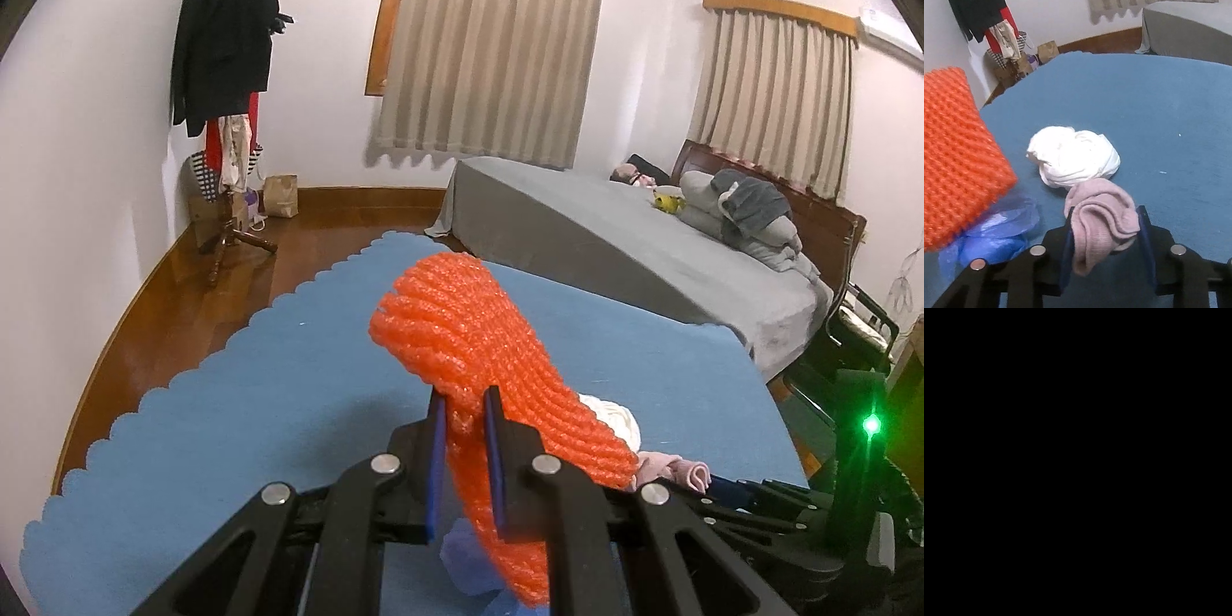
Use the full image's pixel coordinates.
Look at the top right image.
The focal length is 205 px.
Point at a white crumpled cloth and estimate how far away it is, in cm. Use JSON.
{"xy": [1074, 155], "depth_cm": 15.6}
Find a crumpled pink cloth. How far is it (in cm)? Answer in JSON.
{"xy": [1100, 218], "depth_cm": 10.3}
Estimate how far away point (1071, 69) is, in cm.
37.9
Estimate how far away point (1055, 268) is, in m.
0.071
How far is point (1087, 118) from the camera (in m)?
0.240
